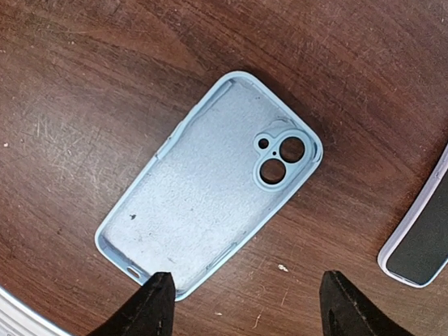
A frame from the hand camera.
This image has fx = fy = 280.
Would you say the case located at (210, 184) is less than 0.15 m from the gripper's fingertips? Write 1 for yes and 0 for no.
1
